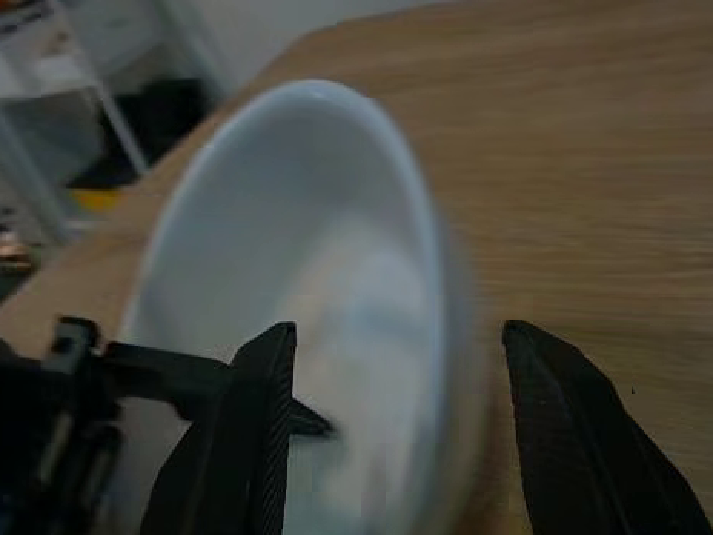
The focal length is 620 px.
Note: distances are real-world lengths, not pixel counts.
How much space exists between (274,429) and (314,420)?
11.1 cm

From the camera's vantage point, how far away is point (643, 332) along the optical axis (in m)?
0.217

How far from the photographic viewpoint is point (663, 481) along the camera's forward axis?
0.236ft

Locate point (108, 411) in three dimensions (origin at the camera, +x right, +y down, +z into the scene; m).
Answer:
(-0.075, 0.044, 0.186)

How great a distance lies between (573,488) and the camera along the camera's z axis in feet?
0.246

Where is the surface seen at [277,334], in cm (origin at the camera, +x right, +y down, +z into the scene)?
(-1.3, 1.1, 9.9)

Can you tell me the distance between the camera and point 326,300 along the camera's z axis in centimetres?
20.4

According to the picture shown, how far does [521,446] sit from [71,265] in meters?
0.472

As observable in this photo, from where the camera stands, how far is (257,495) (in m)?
0.070

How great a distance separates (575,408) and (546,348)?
0.016m

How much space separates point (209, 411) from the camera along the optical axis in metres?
0.080

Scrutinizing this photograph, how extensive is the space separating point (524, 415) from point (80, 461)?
0.434 feet

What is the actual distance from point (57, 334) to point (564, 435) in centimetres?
14.9

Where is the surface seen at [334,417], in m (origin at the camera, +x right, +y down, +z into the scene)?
(-0.007, 0.046, 0.189)

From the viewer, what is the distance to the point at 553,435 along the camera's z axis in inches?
3.23

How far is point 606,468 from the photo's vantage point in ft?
0.236

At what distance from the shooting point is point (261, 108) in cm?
18.5

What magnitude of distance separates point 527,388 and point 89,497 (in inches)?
5.32
